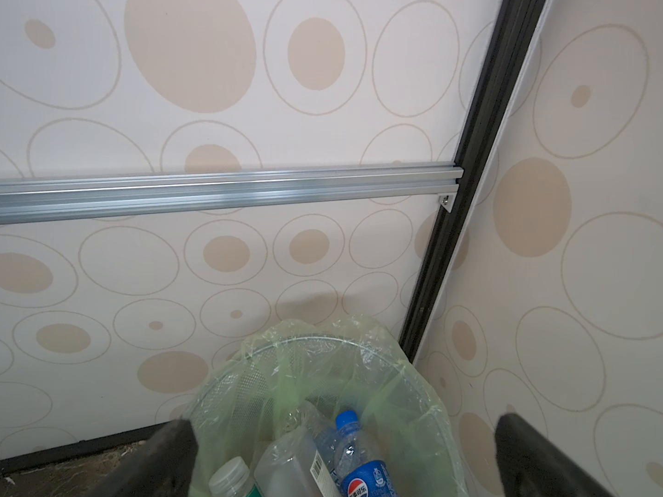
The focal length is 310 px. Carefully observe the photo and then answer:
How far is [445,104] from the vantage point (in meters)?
0.377

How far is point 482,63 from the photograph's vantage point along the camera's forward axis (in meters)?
0.361

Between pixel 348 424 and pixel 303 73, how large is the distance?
15.68 inches

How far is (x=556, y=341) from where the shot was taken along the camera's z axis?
32.5 centimetres

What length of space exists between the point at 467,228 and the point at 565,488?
1.396 feet

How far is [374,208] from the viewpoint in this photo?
0.440 m

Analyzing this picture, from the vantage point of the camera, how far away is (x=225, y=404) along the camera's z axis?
0.329m

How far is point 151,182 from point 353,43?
0.791 feet

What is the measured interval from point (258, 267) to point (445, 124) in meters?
0.310

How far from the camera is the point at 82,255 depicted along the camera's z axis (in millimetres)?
375

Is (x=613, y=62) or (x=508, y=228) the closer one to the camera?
(x=613, y=62)

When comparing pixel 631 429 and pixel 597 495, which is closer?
pixel 597 495

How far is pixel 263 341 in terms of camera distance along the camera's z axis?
1.159 feet

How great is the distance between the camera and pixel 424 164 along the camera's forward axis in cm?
40.6

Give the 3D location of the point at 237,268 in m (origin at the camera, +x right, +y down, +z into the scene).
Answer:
(-0.132, 0.027, 0.440)

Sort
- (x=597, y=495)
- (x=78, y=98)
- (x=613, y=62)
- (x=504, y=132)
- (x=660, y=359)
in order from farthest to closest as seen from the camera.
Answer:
(x=504, y=132), (x=78, y=98), (x=613, y=62), (x=660, y=359), (x=597, y=495)

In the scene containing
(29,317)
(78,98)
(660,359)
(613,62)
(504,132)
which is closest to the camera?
(660,359)

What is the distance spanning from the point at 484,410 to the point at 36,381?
659 millimetres

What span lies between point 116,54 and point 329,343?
0.333m

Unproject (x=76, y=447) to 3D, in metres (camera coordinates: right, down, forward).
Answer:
(-0.428, 0.314, 0.532)

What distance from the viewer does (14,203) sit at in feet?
0.976

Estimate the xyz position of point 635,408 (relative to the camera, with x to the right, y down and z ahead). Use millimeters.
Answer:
(267, 132, 257)
